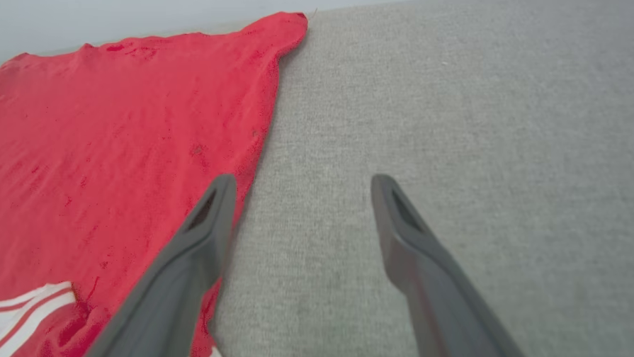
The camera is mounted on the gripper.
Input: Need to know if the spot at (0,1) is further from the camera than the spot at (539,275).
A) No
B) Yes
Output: B
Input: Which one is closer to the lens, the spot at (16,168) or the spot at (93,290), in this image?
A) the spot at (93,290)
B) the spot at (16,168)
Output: A
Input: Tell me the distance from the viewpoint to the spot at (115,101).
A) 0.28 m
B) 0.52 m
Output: A
